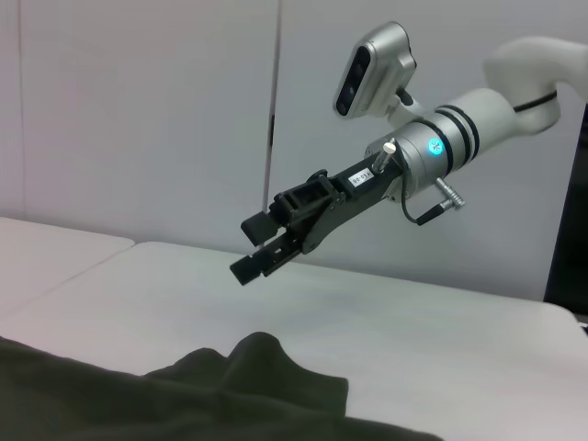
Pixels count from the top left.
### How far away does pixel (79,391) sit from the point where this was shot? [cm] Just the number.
43

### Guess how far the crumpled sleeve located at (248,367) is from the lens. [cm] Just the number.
44

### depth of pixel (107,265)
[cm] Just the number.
72

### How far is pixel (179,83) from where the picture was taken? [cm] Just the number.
77

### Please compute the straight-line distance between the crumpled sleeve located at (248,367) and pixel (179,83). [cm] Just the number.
46

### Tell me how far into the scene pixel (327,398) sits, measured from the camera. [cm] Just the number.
46

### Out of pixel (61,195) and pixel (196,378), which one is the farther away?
pixel (61,195)

